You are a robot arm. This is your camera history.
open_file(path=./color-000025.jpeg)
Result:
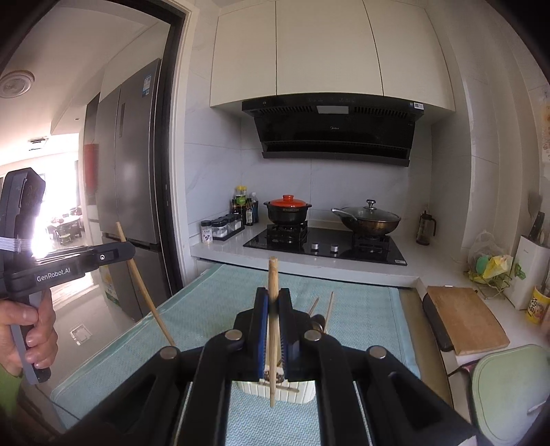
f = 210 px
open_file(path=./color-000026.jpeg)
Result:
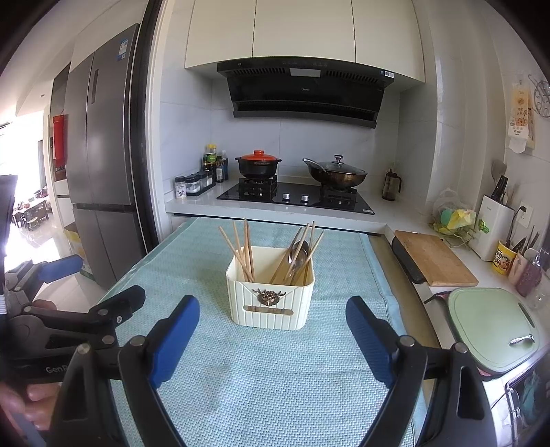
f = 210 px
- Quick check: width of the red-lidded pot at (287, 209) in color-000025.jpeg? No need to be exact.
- Around 20 cm
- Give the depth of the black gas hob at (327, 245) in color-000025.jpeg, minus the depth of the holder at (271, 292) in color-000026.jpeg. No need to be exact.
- 61 cm
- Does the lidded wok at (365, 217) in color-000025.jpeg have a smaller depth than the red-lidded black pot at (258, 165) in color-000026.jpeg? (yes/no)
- Yes
